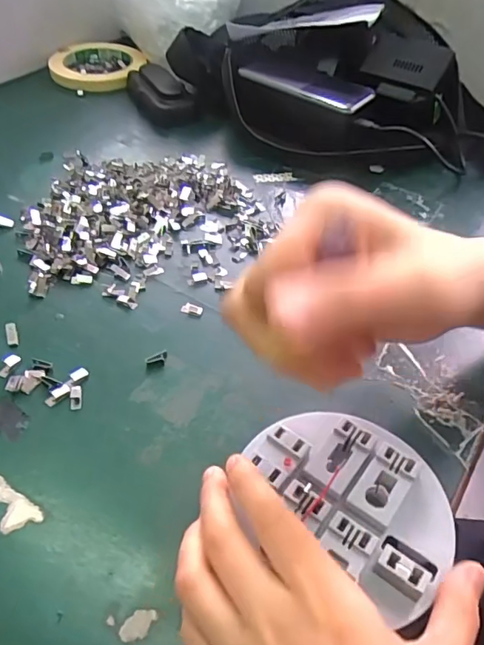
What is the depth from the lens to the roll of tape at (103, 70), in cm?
59.7
